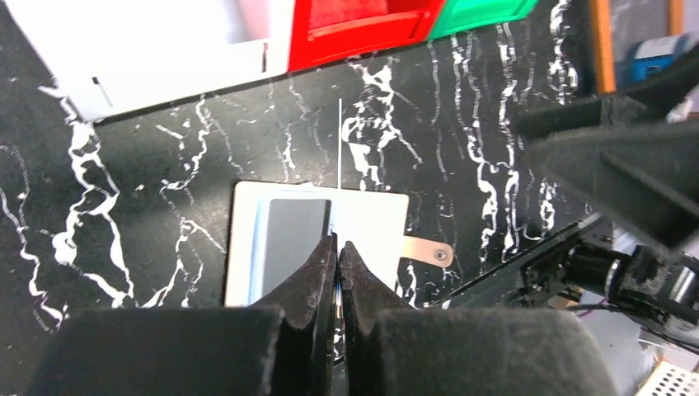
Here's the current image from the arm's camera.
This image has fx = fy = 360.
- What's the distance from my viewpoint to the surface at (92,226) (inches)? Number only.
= 8.9
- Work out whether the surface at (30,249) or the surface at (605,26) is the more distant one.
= surface at (605,26)
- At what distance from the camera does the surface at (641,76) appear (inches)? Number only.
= 18.2
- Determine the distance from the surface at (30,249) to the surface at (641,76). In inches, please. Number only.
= 26.1
